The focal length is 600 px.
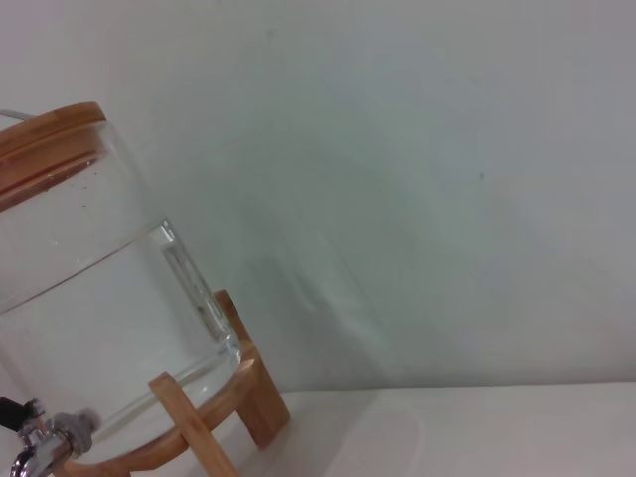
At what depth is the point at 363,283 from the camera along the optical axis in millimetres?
512

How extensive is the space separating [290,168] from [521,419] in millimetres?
258

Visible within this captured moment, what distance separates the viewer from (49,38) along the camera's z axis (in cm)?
58.5

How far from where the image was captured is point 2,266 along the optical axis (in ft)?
1.268

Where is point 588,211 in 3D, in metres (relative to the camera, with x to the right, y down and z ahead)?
(0.164, -0.019, 0.377)

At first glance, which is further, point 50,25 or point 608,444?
point 50,25

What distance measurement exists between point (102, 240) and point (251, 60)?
177mm

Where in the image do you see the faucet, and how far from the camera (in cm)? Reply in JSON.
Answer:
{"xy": [40, 437], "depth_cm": 39.9}

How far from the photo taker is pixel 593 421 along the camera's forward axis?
39.2 centimetres

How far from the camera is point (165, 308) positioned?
419mm

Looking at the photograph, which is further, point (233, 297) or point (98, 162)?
point (233, 297)

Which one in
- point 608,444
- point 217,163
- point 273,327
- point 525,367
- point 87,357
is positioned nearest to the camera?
point 608,444

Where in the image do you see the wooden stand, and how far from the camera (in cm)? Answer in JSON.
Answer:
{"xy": [214, 418], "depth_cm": 41.2}

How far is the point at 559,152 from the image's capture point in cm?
37.0

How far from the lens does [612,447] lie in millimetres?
365

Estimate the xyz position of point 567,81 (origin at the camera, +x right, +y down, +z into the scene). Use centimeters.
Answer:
(13.9, -9.1, 34.8)

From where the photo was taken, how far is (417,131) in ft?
1.359

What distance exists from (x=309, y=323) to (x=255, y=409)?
0.304 ft

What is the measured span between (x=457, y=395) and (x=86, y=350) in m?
0.284
